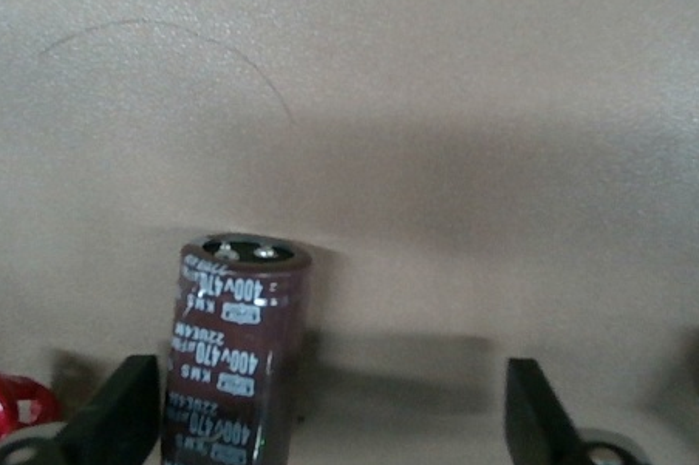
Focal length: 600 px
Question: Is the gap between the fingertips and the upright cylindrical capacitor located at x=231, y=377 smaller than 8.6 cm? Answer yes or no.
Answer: Yes

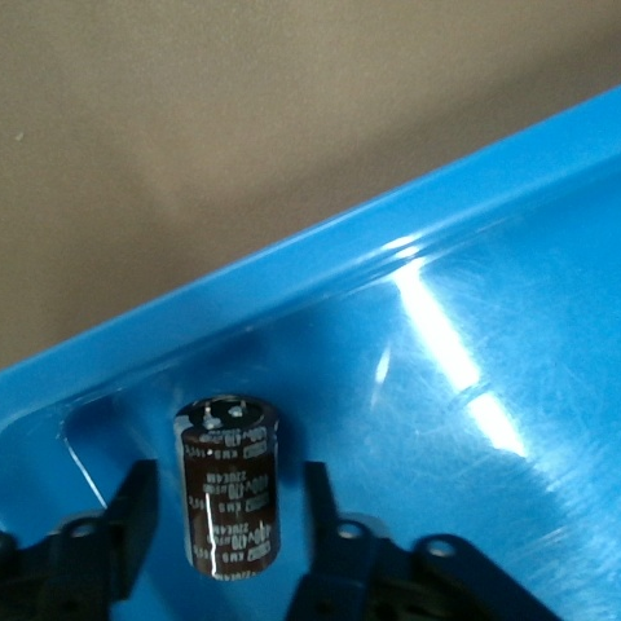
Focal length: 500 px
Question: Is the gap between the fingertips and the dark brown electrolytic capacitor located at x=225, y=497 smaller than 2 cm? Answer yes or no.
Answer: No

